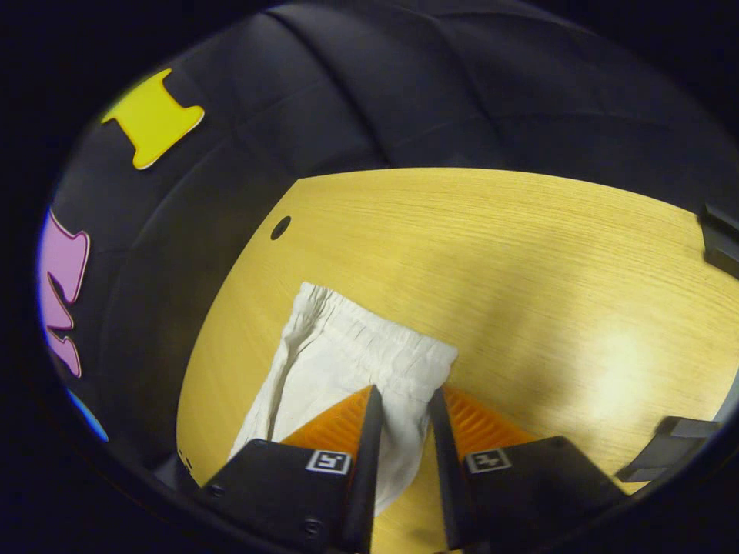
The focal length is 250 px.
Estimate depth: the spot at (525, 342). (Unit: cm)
11.2 cm

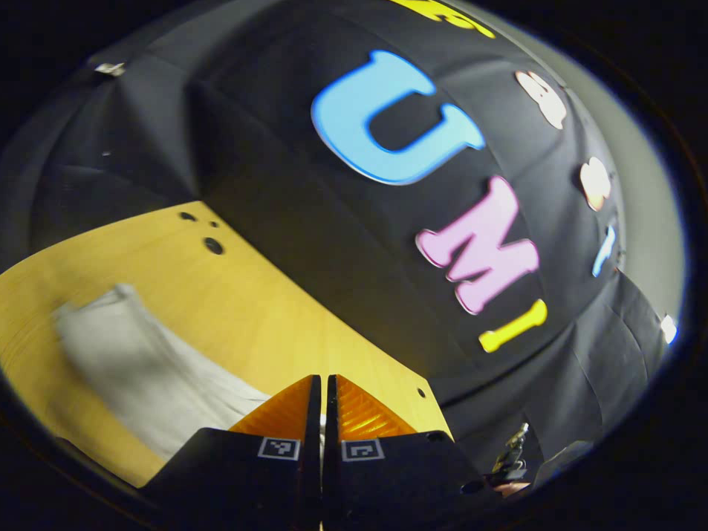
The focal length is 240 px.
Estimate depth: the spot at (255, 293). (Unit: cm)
47.2 cm

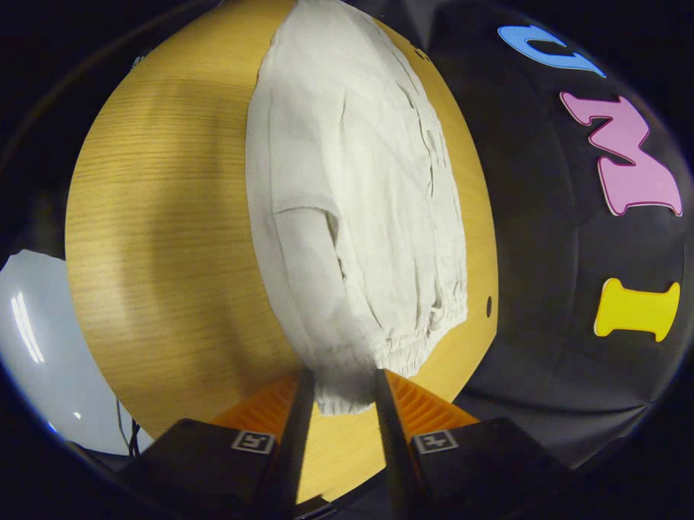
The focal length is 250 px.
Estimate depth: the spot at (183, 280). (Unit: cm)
9.4 cm

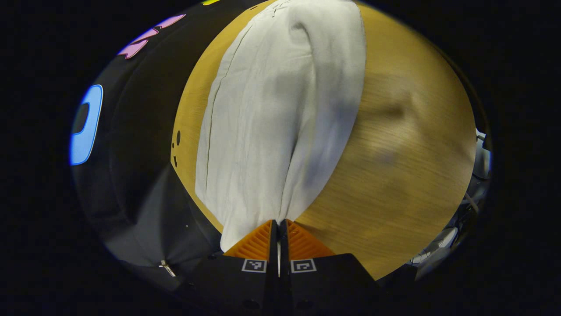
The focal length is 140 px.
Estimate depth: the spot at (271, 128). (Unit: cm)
13.8 cm

